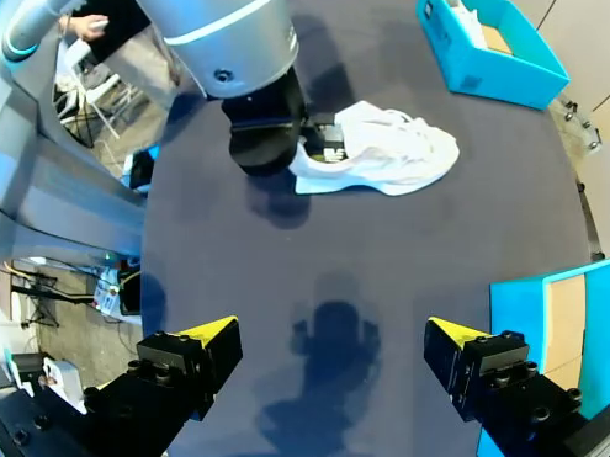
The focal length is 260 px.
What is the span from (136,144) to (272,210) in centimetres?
169.2

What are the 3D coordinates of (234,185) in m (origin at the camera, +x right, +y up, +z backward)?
(-0.126, 0.076, -0.449)

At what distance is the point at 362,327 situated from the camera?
0.370 meters

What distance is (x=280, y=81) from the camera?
0.209 meters

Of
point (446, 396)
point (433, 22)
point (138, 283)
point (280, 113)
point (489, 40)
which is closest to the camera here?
point (280, 113)

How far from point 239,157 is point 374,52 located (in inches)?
18.49

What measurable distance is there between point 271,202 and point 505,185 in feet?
1.455

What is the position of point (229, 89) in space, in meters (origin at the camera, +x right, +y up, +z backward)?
(-0.063, 0.111, -0.182)

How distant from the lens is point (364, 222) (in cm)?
40.5

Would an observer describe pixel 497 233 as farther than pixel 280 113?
Yes

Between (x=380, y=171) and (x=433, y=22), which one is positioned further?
(x=433, y=22)

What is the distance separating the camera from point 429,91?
44.7 cm

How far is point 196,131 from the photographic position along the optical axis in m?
0.491

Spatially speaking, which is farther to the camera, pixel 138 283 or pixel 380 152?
pixel 138 283

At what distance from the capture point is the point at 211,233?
435 mm

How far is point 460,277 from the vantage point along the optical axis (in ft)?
1.195

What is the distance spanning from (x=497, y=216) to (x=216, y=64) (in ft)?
1.570

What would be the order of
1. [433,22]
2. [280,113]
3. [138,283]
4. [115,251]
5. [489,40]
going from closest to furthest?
1. [280,113]
2. [433,22]
3. [489,40]
4. [115,251]
5. [138,283]

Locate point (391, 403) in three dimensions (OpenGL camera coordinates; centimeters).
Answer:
(13.2, -28.6, -33.5)

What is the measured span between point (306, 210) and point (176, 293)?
0.912ft

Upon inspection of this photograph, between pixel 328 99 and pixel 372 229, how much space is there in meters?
0.274

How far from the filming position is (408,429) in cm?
31.7

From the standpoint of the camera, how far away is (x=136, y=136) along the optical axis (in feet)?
5.029
